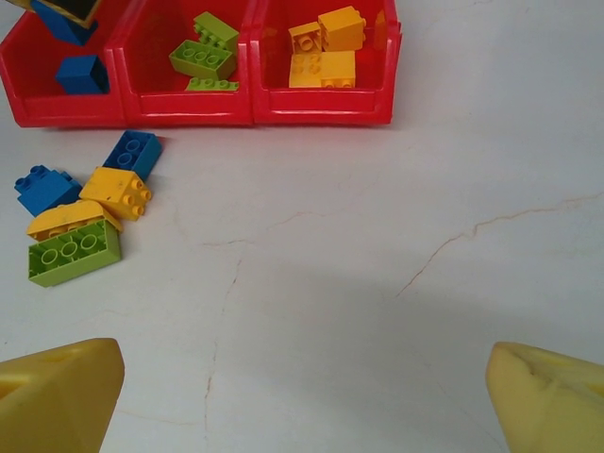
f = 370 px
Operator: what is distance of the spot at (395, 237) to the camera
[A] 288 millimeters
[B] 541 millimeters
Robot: [A] 288 millimeters
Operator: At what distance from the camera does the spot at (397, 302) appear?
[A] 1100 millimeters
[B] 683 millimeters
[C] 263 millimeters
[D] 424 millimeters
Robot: [C] 263 millimeters
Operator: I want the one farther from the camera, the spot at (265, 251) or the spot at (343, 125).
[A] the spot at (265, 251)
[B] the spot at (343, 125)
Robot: [B] the spot at (343, 125)
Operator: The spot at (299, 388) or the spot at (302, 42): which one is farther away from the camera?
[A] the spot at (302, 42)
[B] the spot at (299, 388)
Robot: [A] the spot at (302, 42)
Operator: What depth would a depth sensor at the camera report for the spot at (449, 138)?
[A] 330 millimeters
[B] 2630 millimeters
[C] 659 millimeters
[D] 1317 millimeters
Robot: [A] 330 millimeters
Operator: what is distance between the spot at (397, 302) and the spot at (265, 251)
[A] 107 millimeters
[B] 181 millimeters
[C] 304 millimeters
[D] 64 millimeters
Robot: [A] 107 millimeters
